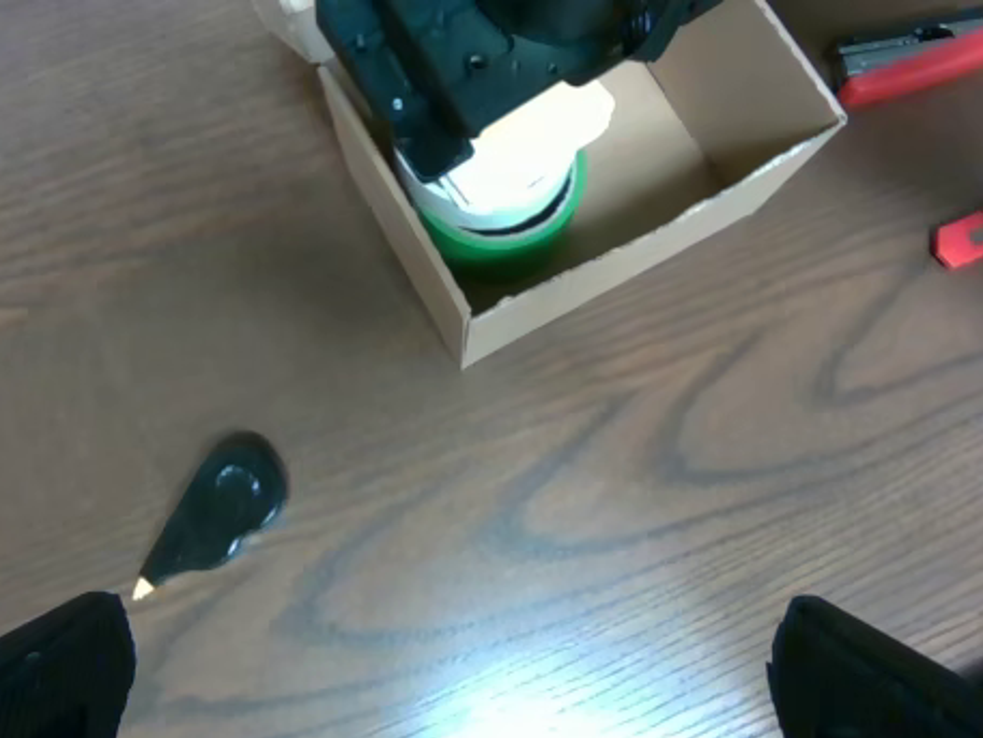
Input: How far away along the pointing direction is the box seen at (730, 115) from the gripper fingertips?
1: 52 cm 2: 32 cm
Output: 2
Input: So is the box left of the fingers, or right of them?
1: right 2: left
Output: 1
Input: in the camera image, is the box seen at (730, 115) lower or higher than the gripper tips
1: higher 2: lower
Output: 1
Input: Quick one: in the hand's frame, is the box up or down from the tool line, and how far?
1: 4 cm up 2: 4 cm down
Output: 1
